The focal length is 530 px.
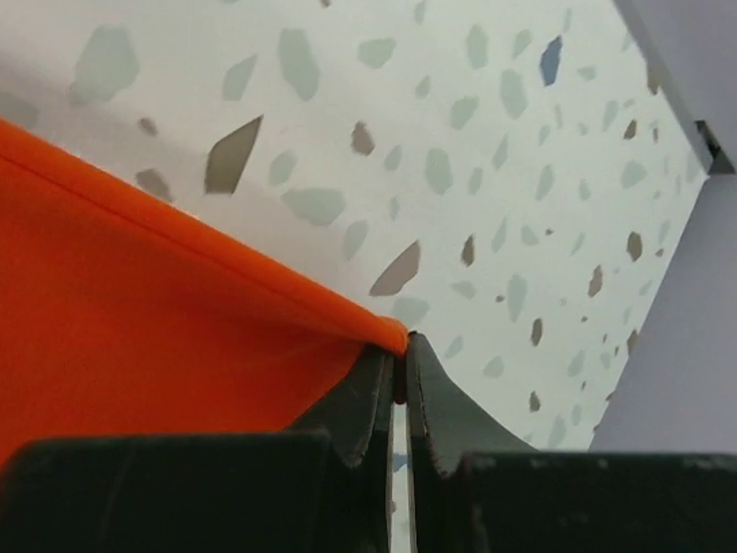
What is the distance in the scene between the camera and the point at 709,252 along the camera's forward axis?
358mm

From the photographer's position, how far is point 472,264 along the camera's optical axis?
0.727 ft

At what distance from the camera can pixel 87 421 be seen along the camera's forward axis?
145 mm

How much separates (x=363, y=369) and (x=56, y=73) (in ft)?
0.333

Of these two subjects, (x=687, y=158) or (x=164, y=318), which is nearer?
(x=164, y=318)

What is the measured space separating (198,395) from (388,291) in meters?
0.078

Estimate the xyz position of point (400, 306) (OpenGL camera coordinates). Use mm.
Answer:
(13, -11, -204)

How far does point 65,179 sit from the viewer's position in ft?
0.422

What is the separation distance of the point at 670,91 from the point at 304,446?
1.061 feet

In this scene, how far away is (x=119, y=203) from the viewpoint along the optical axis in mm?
134

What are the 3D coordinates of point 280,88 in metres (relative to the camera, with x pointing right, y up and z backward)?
(-0.026, 0.056, -0.162)

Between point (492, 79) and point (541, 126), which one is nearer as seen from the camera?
point (492, 79)

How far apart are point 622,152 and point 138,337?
0.242 meters

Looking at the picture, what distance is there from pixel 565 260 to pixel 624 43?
4.34 inches

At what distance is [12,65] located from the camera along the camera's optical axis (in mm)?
126

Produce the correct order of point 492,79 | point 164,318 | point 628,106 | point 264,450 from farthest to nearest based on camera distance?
1. point 628,106
2. point 492,79
3. point 164,318
4. point 264,450

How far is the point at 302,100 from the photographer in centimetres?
16.7

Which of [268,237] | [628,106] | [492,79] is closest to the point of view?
[268,237]

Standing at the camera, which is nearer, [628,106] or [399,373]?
[399,373]

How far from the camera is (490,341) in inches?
9.32

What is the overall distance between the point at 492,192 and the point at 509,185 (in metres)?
0.010

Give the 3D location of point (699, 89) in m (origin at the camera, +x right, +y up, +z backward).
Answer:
(0.199, 0.113, -0.306)

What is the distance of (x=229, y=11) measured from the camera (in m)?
0.150
